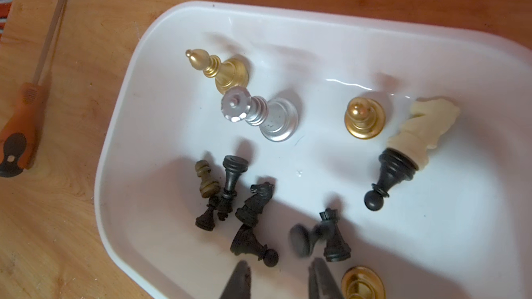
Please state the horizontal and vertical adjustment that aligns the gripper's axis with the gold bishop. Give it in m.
left: 0.047; up: 0.029

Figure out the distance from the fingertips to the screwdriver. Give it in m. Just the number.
0.412

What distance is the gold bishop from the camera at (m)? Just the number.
0.207

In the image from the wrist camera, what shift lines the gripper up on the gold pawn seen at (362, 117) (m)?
right: 0.046; up: 0.019

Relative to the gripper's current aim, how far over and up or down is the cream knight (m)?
right: 0.081; up: 0.015

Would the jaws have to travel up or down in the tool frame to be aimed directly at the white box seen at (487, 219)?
down

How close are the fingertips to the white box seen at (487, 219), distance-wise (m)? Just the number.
0.121

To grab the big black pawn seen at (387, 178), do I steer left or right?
right

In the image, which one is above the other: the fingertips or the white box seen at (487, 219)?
the white box seen at (487, 219)

